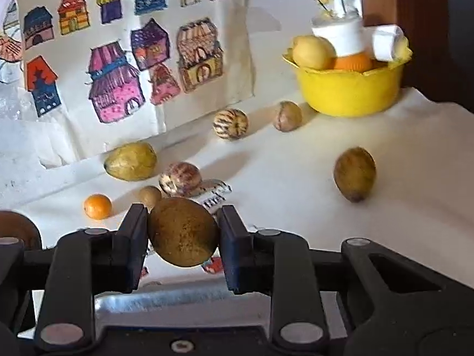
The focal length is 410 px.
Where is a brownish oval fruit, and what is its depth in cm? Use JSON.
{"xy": [355, 173], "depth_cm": 43.3}
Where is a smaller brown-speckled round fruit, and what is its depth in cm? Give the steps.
Position in the image: (183, 233)
Opposite edges: (184, 197), (184, 267)
Span in the image = 267 − 197 = 70 px
Actual span ≈ 2.4 cm
Distance from the camera = focal length × actual span / span in the image = 410 × 2.4 / 70 = 14.1 cm
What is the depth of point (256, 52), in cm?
68.1
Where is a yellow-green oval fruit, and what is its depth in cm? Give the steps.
Position in the image: (129, 159)
Opposite edges: (104, 167), (157, 157)
Span in the image = √((157 − 104)² + (167 − 157)²) = 54 px
Actual span ≈ 7.5 cm
Distance from the camera = focal length × actual span / span in the image = 410 × 7.5 / 54 = 56.9 cm
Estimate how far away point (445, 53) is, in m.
0.750
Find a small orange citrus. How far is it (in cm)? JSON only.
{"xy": [98, 207], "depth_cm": 49.7}
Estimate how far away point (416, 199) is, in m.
0.419
